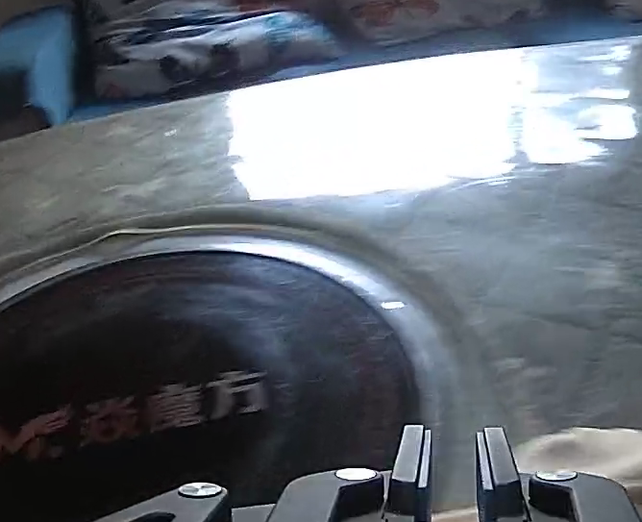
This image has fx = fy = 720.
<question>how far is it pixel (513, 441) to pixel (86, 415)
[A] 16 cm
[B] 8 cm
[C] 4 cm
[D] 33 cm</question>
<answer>[A]</answer>
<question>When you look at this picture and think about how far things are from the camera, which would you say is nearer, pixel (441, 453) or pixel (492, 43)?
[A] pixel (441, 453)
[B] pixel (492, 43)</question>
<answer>[A]</answer>
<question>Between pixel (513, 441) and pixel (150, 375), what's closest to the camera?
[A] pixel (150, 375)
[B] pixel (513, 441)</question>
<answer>[B]</answer>
